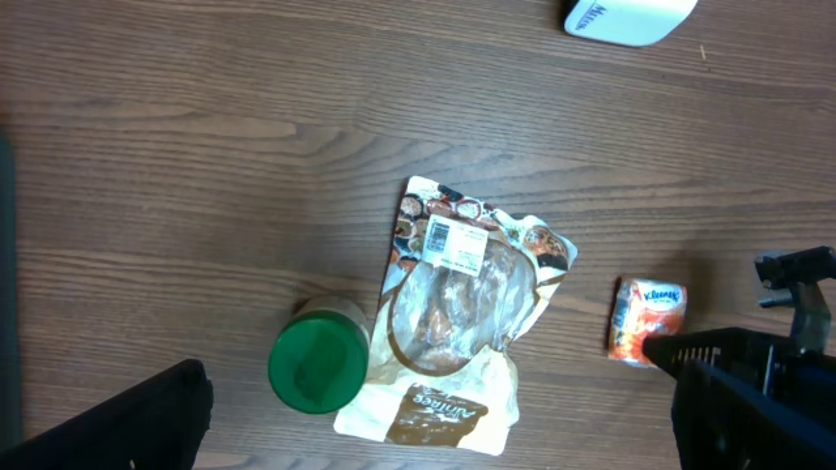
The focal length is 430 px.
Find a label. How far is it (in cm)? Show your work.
Location: (457, 240)
Edges: (425, 237), (483, 253)
Span in pixels = √((483 − 425)² + (253 − 237)²) = 60 px
Actual span ≈ 4.8 cm
Distance from the camera = focal length × actual span / span in pixels = 430 × 4.8 / 60 = 34.4 cm
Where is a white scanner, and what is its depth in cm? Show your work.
Location: (622, 21)
Edges: (564, 22), (679, 22)
Span in pixels = 679 − 564 = 115 px
Actual span ≈ 8.9 cm
Distance from the camera = focal length × actual span / span in pixels = 430 × 8.9 / 115 = 33.3 cm
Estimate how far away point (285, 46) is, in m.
0.35
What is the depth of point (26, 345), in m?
0.34
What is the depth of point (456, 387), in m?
0.34
